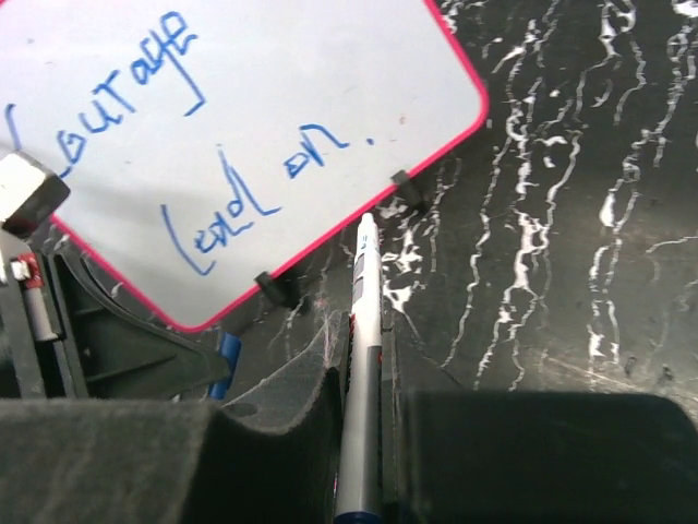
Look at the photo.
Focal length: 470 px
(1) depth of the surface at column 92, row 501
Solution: 3.2cm
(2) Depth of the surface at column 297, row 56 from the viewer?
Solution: 36.2cm
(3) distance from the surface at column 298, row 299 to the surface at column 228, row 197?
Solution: 11.0cm
